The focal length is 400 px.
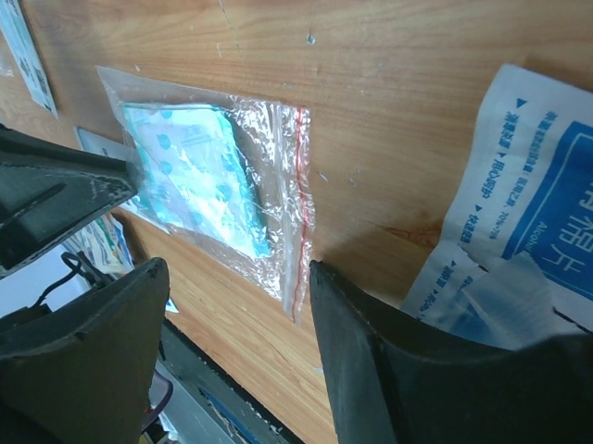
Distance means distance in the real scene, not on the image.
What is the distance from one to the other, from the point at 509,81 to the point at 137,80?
0.510 feet

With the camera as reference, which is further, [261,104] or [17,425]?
[261,104]

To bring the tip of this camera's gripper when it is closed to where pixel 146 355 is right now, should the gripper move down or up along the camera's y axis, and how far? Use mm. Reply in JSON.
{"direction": "down", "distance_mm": 22}

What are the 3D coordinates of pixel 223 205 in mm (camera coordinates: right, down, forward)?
(-32, -7, 171)

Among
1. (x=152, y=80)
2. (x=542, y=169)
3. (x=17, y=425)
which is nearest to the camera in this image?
(x=17, y=425)

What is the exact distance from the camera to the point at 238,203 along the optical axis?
161mm

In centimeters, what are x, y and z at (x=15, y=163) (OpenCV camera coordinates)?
(-13.5, -2.8, 17.7)

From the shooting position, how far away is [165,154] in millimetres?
183

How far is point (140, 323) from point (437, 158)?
0.088 m

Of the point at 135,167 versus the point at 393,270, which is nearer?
the point at 393,270

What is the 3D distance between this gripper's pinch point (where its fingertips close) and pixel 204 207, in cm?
4.9

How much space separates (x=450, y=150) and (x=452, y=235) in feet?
0.073

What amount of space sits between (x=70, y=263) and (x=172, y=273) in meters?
0.310

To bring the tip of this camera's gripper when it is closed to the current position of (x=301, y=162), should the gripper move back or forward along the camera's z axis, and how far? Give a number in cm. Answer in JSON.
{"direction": "back", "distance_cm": 2.0}

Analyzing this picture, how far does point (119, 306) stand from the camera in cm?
9.3

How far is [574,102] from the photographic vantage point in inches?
2.74

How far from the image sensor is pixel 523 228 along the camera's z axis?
0.288ft

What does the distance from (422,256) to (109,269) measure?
0.336m

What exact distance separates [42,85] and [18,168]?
129mm

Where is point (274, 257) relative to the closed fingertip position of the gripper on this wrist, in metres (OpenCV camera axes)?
(0.011, -0.002, 0.020)

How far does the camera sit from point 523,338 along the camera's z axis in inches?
3.85

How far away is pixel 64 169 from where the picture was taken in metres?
0.187

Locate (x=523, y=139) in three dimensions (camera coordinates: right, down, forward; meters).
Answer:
(0.042, -0.015, 0.077)

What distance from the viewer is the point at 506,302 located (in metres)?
0.098

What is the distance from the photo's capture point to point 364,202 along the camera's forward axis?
118mm

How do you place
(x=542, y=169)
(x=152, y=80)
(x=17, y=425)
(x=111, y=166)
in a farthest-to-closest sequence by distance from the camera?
(x=111, y=166), (x=152, y=80), (x=542, y=169), (x=17, y=425)

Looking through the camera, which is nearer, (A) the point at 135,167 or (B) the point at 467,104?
(B) the point at 467,104
